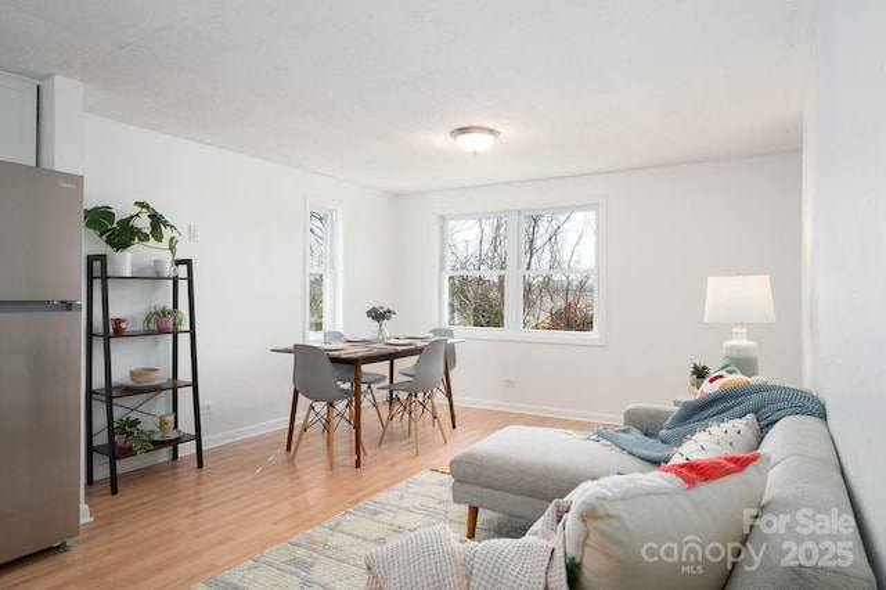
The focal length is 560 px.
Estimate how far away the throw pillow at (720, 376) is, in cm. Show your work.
Endpoints: (696, 394), (750, 379)
Physical span ≈ 28.4 cm
Apparent span = √((750 − 696)² + (394 − 379)²) = 56 px
Distance from the camera = focal length × physical span / apparent span = 560 × 28.4 / 56 = 284.0 cm
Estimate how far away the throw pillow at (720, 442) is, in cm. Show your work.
Endpoints: (669, 458), (761, 434)
Physical span ≈ 32.2 cm
Apparent span = √((761 − 669)² + (458 − 434)²) = 95 px
Distance from the camera = focal length × physical span / apparent span = 560 × 32.2 / 95 = 189.8 cm
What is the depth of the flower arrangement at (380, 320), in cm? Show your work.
Endpoints: (380, 305), (380, 341)
Physical span ≈ 32.1 cm
Apparent span = 341 − 305 = 36 px
Distance from the camera = focal length × physical span / apparent span = 560 × 32.1 / 36 = 499.3 cm
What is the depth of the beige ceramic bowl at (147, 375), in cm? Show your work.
Endpoints: (129, 376), (161, 374)
Physical span ≈ 21.6 cm
Apparent span = √((161 − 129)² + (376 − 374)²) = 32 px
Distance from the camera = focal length × physical span / apparent span = 560 × 21.6 / 32 = 378.0 cm
